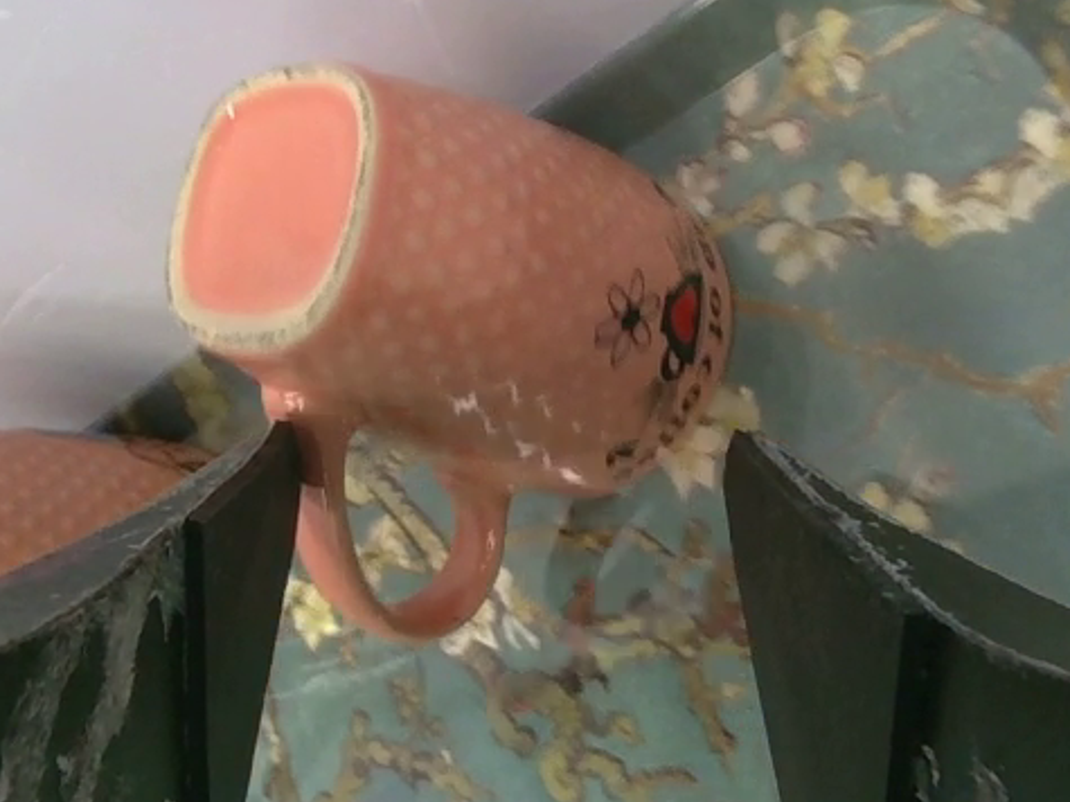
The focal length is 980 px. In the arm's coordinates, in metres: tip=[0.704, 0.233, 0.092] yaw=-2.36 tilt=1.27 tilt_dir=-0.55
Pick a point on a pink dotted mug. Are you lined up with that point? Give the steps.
Pink dotted mug: pixel (453, 280)
Spot straight below the gripper: (515, 454)
Gap right in the image ≈ 0.008 m, ignoring height (the point only appears left of the landing spot because of the viewpoint)
Gap up in the image ≈ 0.018 m
Image right, in the arm's axes = (cos(yaw), sin(yaw)) = (cos(-2.36), sin(-2.36)) = (-0.710, -0.704)
Image up, in the arm's axes = (-sin(yaw), cos(yaw)) = (0.704, -0.710)
Move = gap right · image right + gap up · image up = 0.008 · (-0.710, -0.704) + 0.018 · (0.704, -0.710) = (0.007, -0.018) m
Goal = tip + move = (0.704, 0.233) + (0.007, -0.018) = (0.711, 0.215) m
Distance to move = √(0.007² + (-0.018)²) = 0.019 m
Lined up (within 0.02 m)? 0.019 < 0.02, so yes
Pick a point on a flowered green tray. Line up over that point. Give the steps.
Flowered green tray: pixel (1028, 336)
Spot straight below the gripper: (515, 454)
Gap right in the image ≈ 0.065 m
Gap up in the image ≈ 0.020 m
Image right, in the arm's axes = (cos(yaw), sin(yaw)) = (cos(-2.36), sin(-2.36)) = (-0.710, -0.704)
Image up, in the arm's axes = (-sin(yaw), cos(yaw)) = (0.704, -0.710)
Move = gap right · image right + gap up · image up = 0.065 · (-0.710, -0.704) + 0.020 · (0.704, -0.710) = (-0.032, -0.060) m
Goal = tip + move = (0.704, 0.233) + (-0.032, -0.060) = (0.672, 0.173) m
Distance to move = √((-0.032)² + (-0.060)²) = 0.068 m
Already lined up (within 0.02 m)? 0.068 ≥ 0.02, so no
